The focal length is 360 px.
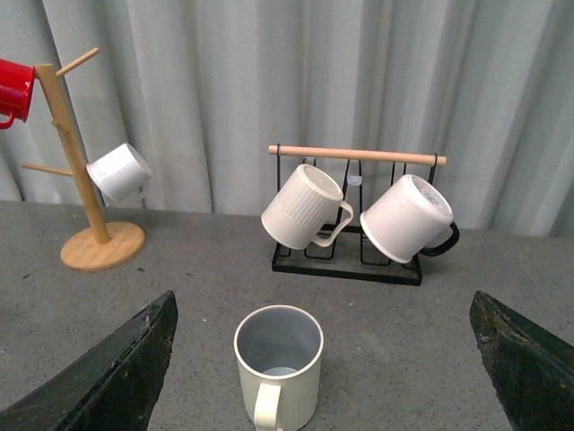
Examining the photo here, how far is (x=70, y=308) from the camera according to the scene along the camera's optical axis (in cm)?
48.5

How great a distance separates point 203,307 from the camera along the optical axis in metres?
0.488

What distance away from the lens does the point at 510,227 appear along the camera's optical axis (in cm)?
67.7

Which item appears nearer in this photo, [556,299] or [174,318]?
[174,318]

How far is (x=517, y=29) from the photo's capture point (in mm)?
503

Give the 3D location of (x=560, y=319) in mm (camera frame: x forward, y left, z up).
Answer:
(468, -361, -131)

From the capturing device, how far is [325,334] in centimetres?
44.8

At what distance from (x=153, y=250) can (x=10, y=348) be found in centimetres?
23.0

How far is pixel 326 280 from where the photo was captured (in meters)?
0.535

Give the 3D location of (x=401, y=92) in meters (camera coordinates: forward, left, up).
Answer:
(0.586, -0.187, 0.210)

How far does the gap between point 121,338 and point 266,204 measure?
0.601 metres

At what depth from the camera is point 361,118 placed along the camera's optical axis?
59.1cm

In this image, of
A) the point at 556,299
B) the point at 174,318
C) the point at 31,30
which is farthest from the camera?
the point at 31,30

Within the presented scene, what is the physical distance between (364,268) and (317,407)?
240 millimetres

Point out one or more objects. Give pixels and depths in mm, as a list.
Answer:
- cup (278, 364): 402 mm

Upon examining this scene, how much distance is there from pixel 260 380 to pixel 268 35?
1.525 feet

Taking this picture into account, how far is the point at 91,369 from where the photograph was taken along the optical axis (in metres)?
0.068

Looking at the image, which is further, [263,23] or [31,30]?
[31,30]
